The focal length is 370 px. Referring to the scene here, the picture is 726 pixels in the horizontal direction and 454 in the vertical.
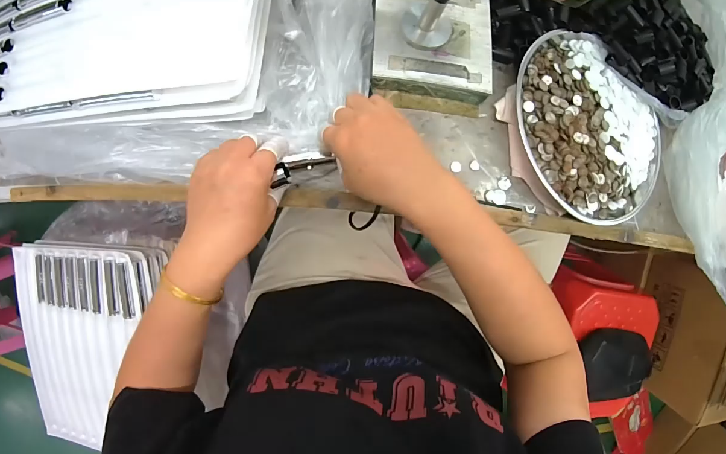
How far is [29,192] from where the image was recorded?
343 millimetres

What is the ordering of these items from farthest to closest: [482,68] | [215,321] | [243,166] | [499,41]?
[215,321]
[499,41]
[482,68]
[243,166]

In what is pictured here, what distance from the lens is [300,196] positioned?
0.365 meters

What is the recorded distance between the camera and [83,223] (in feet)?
1.902

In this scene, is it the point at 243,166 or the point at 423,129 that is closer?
the point at 243,166

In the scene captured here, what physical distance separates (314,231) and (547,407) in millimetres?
363

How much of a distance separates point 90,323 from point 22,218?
1165 mm

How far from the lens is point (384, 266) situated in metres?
0.493

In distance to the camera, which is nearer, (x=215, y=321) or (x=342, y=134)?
(x=342, y=134)

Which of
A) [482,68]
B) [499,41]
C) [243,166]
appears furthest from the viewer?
[499,41]

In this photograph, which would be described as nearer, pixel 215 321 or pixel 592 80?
pixel 592 80

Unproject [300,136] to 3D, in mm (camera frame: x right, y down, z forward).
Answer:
(-61, -92, 364)

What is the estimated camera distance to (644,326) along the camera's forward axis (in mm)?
596

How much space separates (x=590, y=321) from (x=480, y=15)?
1.848 feet

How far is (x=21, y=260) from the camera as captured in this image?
48.0 cm

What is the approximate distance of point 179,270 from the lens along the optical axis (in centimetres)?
27.7

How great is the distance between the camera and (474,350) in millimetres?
393

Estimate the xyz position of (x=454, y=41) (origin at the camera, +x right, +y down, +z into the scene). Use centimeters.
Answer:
(9.8, -18.8, 33.8)

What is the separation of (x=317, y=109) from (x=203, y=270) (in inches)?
7.90

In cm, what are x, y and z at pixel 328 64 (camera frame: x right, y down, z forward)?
(-3.0, -16.0, 34.3)

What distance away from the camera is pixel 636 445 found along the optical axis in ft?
3.297

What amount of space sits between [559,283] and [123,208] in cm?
84.8

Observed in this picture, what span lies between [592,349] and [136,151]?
747 mm
